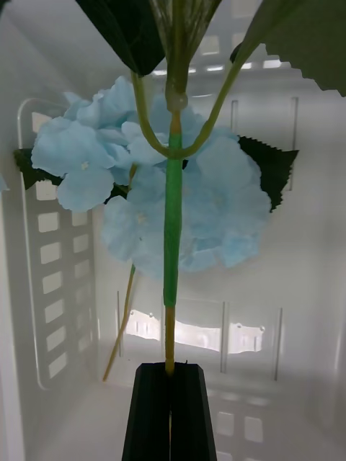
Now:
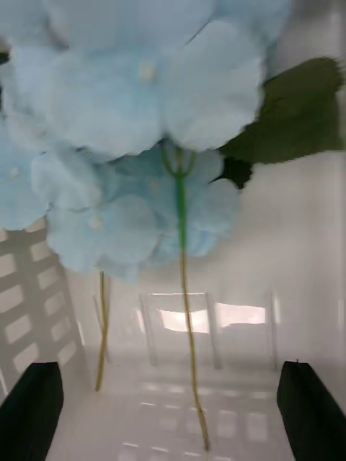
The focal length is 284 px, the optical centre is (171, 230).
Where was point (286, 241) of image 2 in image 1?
[301, 265]
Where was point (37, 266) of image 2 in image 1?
[76, 257]
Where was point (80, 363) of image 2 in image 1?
[93, 353]
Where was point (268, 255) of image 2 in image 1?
[283, 275]
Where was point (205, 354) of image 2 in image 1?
[212, 357]
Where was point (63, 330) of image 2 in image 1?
[85, 320]
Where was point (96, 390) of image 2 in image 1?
[102, 380]
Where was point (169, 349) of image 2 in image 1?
[180, 350]
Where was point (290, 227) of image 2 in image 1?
[305, 254]
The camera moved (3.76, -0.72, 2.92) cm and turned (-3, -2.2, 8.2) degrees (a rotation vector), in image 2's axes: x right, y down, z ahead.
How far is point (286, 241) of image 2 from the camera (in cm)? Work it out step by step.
Match in image 1: (301, 265)
Lens distortion: small
Corrected for the turn = (301, 265) rotated by (3, 2.2, -8.2) degrees = (317, 231)
Disparity in x = 317 - 286 = 31 px
Pixels from centre = 317 - 171 = 146 px
Depth = (focal length * move right - pixels from centre * move ahead) / disparity = (284 * 3.76 - 146 * 2.92) / 31 = (1067.84 - 426.32) / 31 = 641.52 / 31 = 20.7 cm
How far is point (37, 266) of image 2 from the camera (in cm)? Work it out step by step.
Match in image 1: (76, 257)
Lens distortion: small
Corrected for the turn = (76, 257) rotated by (3, 2.2, -8.2) degrees = (92, 254)
Disparity in x = 92 - 37 = 55 px
Pixels from centre = 92 - 171 = -79 px
Depth = (focal length * move right - pixels from centre * move ahead) / disparity = (284 * 3.76 - (-79) * 2.92) / 55 = (1067.84 - (-230.68)) / 55 = 1298.52 / 55 = 23.6 cm
